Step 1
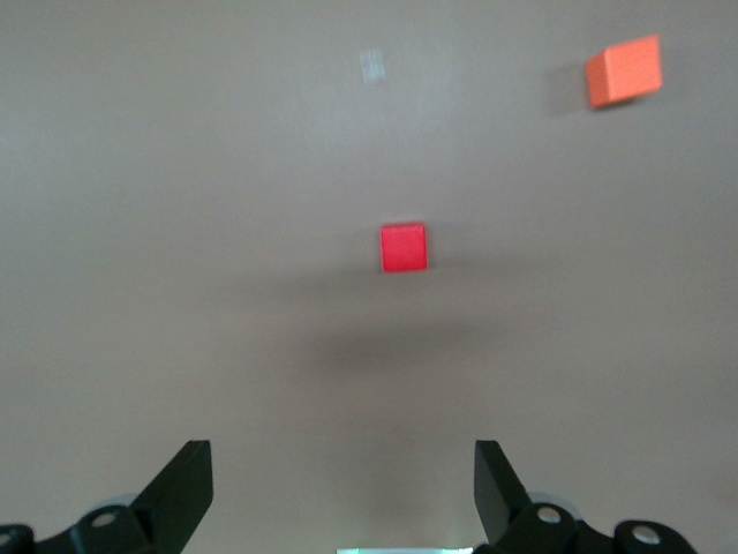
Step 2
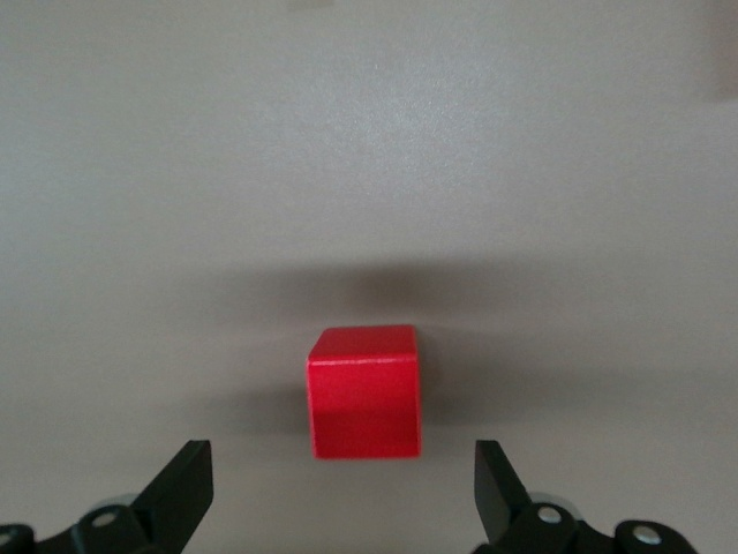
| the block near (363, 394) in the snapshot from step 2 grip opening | 5.0 centimeters |
